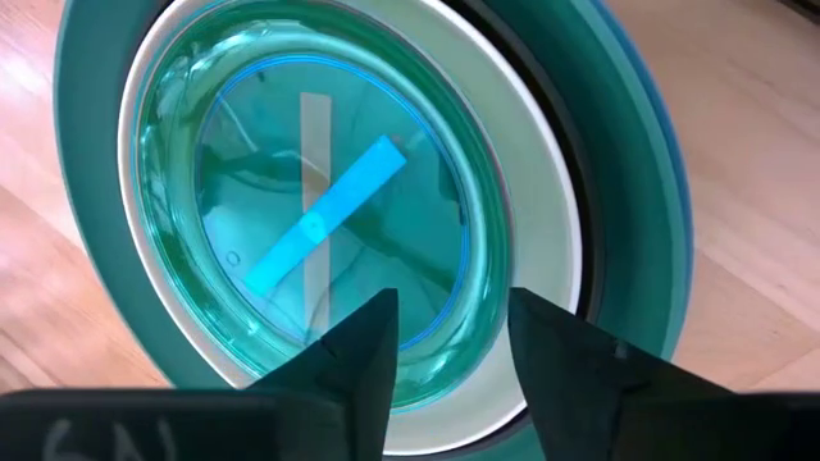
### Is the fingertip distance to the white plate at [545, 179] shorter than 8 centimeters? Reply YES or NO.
YES

